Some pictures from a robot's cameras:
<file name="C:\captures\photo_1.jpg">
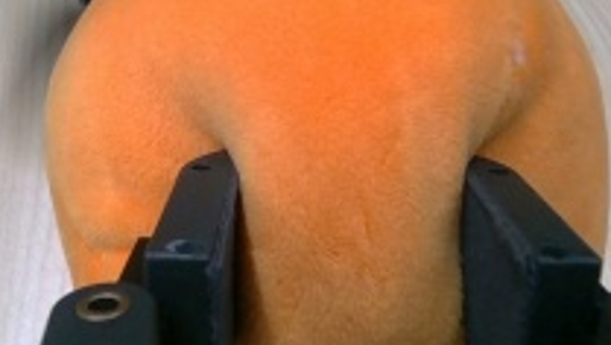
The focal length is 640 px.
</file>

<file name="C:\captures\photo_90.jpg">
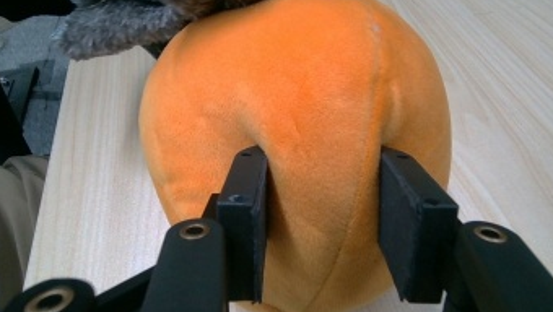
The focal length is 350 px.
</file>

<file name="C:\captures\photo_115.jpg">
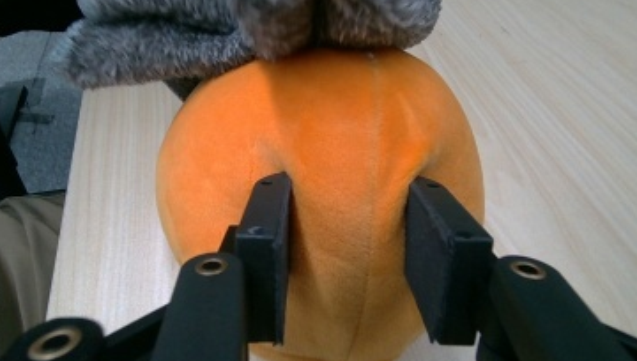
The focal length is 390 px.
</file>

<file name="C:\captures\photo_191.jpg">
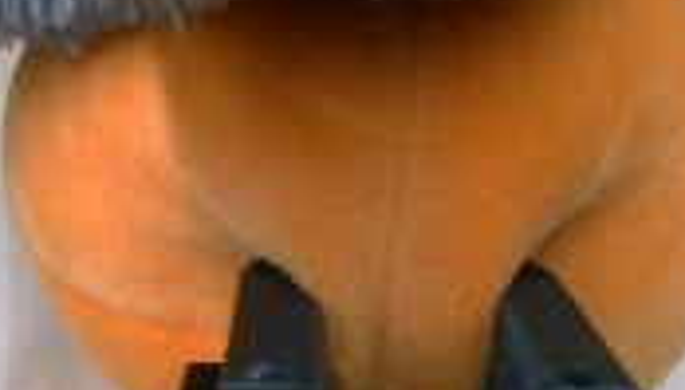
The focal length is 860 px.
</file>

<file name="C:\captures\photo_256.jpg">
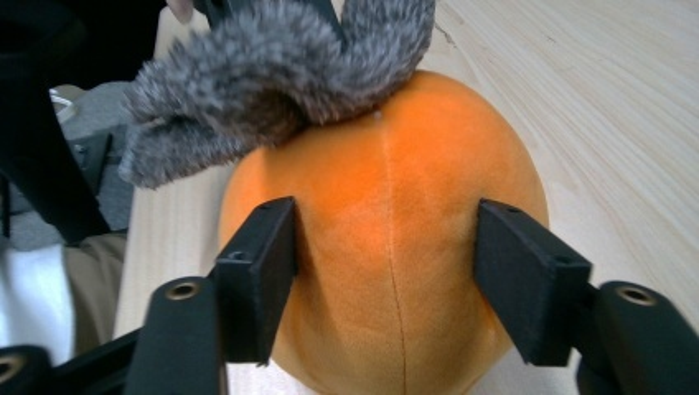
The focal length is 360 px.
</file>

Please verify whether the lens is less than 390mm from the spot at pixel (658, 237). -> yes
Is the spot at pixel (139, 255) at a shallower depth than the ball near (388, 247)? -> no
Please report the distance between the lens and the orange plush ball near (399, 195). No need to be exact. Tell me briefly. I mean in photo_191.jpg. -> Estimated at 83mm.
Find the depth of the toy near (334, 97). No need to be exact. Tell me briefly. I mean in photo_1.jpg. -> 89mm or so.
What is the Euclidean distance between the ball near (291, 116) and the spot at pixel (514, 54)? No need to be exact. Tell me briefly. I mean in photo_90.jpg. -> Around 244mm.
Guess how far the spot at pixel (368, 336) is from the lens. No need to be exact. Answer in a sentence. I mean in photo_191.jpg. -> The camera is 87mm from the spot at pixel (368, 336).
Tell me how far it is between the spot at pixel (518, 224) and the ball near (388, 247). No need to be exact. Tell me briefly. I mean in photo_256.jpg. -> About 29mm.
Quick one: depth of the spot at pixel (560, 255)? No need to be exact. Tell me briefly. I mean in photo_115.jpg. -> Around 203mm.
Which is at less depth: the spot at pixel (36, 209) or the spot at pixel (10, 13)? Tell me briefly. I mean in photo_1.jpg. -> Going with the spot at pixel (36, 209).
